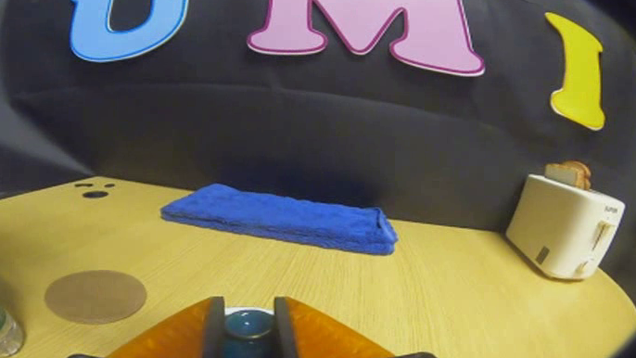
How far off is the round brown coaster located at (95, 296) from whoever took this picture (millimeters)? around 168 mm
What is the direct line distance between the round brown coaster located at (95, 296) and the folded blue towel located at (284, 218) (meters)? around 0.285 m
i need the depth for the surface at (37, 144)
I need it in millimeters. around 398 mm
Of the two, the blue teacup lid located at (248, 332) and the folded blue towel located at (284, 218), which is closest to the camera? the blue teacup lid
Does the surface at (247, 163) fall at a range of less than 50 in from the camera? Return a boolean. true
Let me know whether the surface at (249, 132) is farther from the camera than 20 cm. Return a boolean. true
